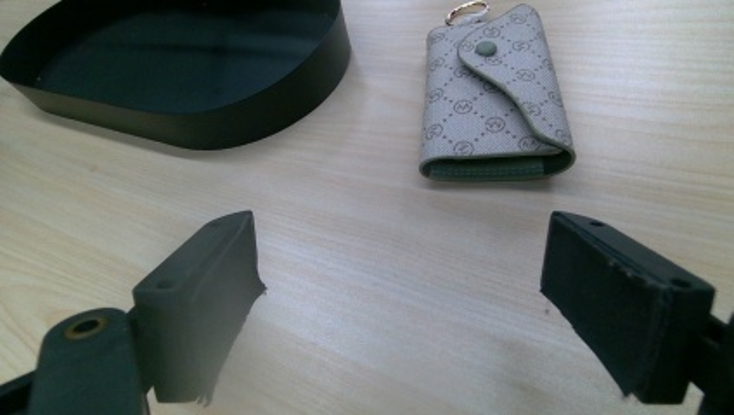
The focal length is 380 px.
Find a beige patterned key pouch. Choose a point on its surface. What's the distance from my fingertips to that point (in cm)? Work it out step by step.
Where the fingertips would meet: at (396, 229), depth ~ 11.2 cm
Beige patterned key pouch: at (495, 123), depth ~ 16.7 cm
Forward = object depth - fingertip depth = 16.7 - 11.2 = 5.5 cm
Right of the fingertips ~ 4.9 cm
Down from the fingertips ~ -4.4 cm
Straight-line distance = sqrt(forward**2 + right**2 + down**2) = sqrt(5.5**2 + 4.9**2 + (-4.4)**2) = 8.6 cm
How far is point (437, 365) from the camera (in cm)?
13.5
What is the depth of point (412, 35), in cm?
25.3
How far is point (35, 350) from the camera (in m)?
0.17
